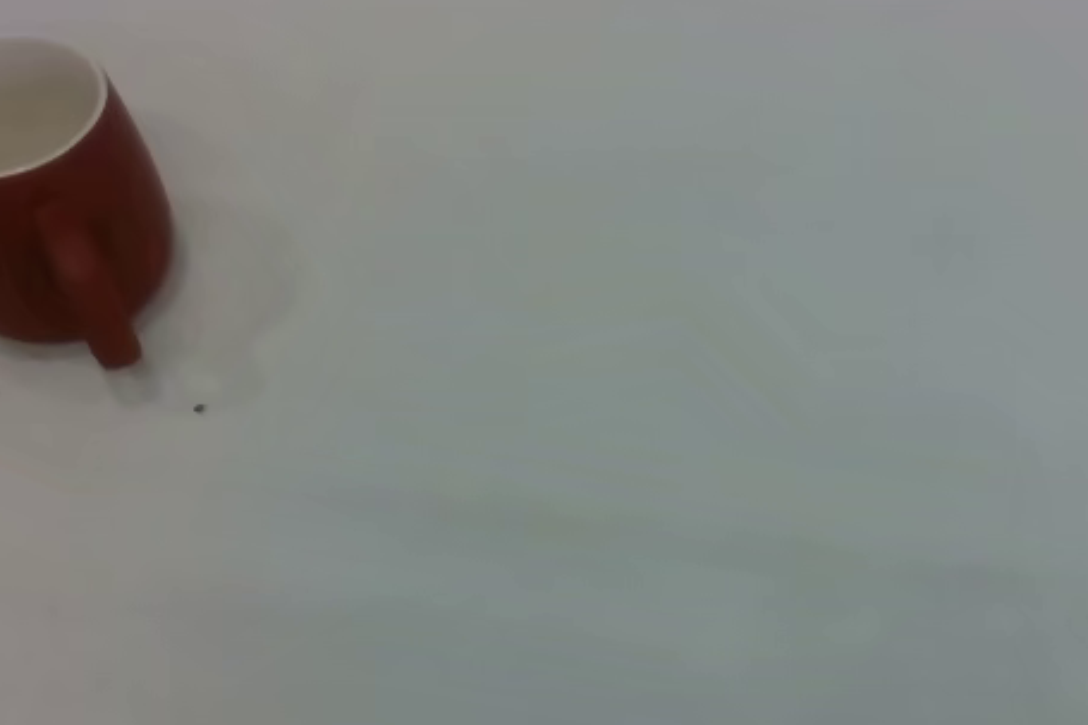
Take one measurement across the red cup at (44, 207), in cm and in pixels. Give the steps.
Real span ~ 10.8 cm
Opposite edges: (44, 41), (44, 340)
Span in the image = 340 - 41 = 299 px
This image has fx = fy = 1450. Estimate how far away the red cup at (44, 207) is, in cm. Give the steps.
Depth = focal length * real span / span in the image = 1450 * 10.8 / 299 = 52.4 cm
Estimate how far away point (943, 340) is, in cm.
58.1
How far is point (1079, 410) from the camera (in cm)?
56.5
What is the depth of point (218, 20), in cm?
66.3
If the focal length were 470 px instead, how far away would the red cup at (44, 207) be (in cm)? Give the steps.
Depth = focal length * real span / span in the image = 470 * 10.8 / 299 = 17.0 cm
